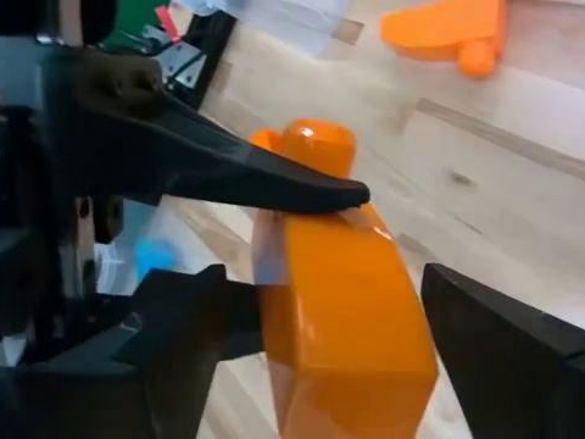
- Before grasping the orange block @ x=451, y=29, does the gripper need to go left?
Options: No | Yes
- No
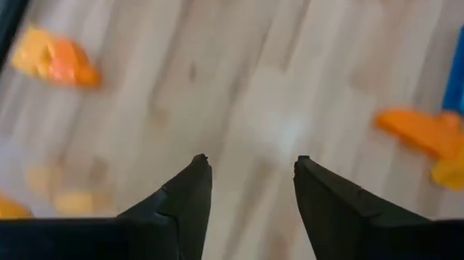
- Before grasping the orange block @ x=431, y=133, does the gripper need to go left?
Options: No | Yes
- No
